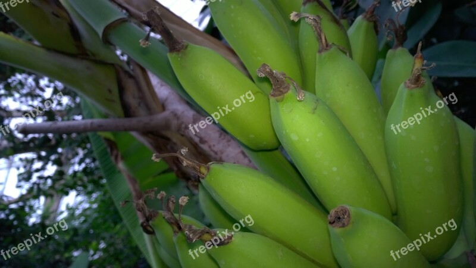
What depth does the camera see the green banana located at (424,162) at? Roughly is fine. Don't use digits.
forty-two centimetres
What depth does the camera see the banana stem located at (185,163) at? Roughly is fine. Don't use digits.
forty-five centimetres
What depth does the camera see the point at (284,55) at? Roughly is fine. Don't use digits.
forty-nine centimetres
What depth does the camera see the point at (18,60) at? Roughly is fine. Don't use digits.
fifty-seven centimetres
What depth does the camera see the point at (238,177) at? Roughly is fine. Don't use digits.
forty-five centimetres
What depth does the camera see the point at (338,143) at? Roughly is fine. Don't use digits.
forty-three centimetres
